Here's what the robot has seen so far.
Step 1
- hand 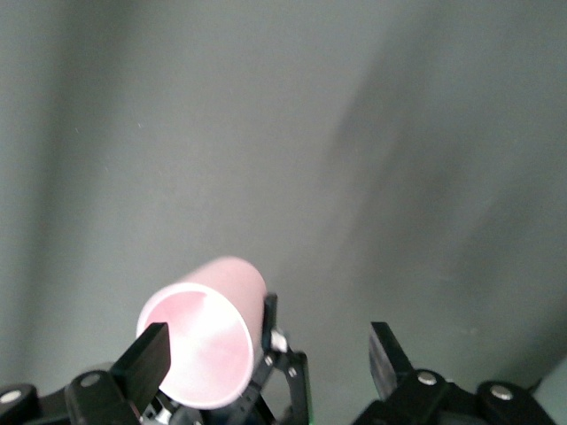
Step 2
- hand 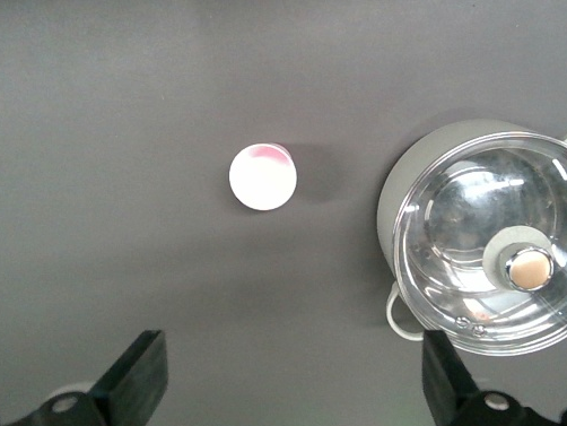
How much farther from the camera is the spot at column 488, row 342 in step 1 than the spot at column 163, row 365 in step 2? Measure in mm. 536
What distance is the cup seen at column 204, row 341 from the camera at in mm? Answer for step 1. 257
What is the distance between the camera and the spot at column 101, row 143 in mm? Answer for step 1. 564
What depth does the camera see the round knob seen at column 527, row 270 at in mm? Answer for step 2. 396
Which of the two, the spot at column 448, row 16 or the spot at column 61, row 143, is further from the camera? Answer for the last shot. spot at column 61, row 143
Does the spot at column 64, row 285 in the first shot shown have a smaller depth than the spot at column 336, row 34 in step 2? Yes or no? No.
